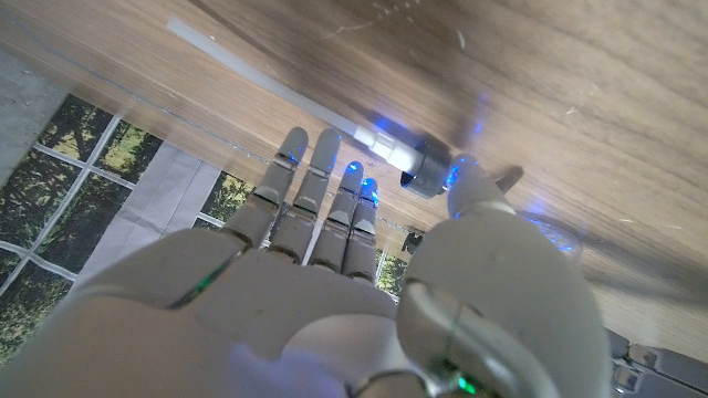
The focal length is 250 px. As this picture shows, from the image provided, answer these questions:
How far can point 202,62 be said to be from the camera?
7.49 inches

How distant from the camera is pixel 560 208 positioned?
162 millimetres

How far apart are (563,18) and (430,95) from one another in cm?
5.5

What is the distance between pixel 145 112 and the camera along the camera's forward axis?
40.3 centimetres

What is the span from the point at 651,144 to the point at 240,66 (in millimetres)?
221

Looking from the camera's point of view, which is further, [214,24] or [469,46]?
[214,24]

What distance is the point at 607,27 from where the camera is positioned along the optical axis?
0.245 feet

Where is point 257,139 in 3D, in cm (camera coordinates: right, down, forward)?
(-12.0, -7.4, 29.2)

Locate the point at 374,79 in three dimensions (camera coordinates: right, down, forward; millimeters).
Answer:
(8, -63, 131)

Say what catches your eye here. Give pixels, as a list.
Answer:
- nozzle [417, 169]

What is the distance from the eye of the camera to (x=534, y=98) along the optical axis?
0.341ft

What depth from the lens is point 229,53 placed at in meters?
0.165

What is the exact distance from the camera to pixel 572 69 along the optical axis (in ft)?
0.289

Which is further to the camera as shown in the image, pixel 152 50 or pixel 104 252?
pixel 104 252

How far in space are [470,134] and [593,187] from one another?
70mm

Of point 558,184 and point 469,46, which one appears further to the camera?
point 558,184

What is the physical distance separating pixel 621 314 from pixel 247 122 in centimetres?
46.7

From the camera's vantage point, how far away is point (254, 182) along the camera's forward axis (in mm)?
557
